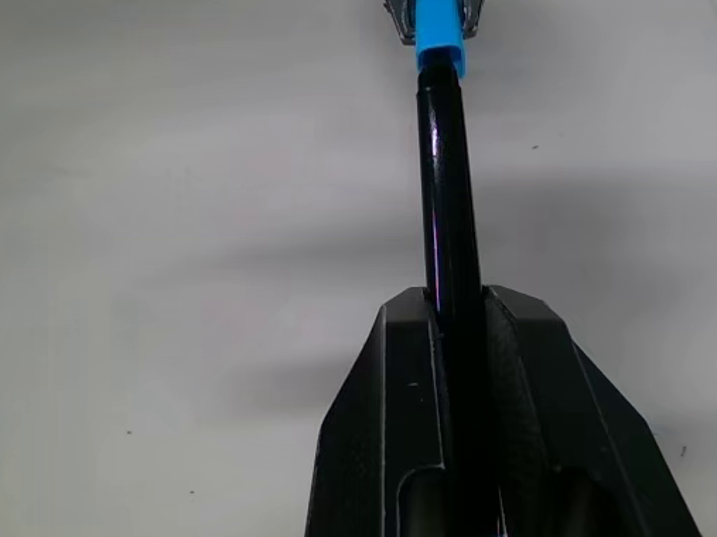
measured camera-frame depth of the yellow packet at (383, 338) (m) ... No yellow packet visible.
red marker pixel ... Not visible.
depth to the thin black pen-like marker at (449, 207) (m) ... 0.097
